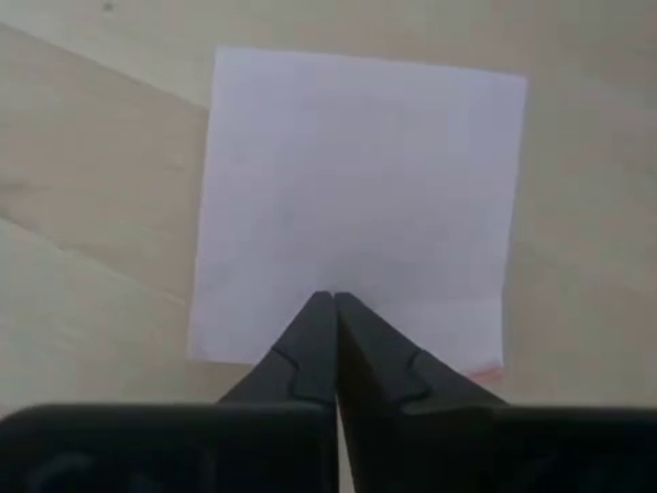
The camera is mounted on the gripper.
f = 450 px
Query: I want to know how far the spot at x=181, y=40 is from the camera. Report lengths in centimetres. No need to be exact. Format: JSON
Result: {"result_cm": 11}
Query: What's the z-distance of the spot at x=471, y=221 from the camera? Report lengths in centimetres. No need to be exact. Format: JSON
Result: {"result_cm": 11}
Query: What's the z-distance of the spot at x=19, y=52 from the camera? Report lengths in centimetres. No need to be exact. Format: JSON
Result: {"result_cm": 10}
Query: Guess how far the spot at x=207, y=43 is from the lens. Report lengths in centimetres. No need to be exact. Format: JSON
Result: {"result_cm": 11}
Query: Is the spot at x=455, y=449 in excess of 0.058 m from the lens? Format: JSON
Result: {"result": false}
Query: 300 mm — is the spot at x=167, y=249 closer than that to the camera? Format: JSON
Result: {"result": true}
